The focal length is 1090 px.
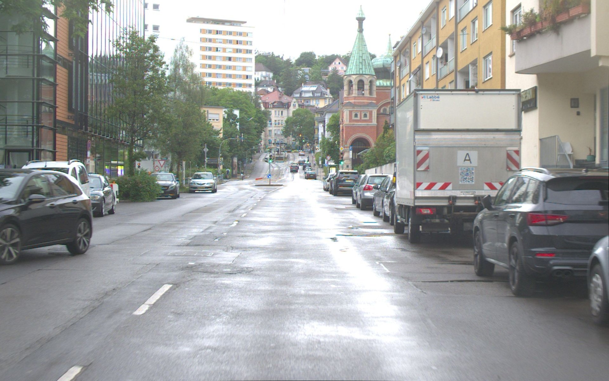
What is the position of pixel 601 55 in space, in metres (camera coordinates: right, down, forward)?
(8.16, -3.56, 29.63)

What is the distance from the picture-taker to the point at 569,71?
1310 inches

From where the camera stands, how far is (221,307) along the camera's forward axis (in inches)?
472

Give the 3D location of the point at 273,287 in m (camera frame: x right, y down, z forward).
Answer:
(-0.37, 1.28, 13.90)

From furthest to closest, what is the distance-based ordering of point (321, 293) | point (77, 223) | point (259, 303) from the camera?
1. point (77, 223)
2. point (321, 293)
3. point (259, 303)

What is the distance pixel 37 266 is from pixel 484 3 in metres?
51.7

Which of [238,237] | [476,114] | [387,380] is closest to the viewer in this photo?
[387,380]

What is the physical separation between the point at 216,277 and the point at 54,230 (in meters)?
3.58

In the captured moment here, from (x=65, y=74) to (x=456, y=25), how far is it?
32791mm

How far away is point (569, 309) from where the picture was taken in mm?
12514

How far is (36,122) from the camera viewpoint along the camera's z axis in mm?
52015

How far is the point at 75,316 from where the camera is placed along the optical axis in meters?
11.2

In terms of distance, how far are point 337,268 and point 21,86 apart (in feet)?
122

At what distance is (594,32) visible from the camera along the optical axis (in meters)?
28.1

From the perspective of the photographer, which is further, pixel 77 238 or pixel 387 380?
pixel 77 238

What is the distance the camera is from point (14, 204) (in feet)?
54.0

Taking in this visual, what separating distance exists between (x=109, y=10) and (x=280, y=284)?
25674mm

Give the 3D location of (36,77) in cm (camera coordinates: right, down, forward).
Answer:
(-1271, -519, 5201)

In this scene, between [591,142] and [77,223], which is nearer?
[77,223]

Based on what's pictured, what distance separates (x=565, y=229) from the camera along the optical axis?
42.7 ft

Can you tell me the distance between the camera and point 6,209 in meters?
16.4

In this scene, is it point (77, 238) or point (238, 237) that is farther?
point (238, 237)

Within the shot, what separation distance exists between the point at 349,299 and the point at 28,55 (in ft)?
138
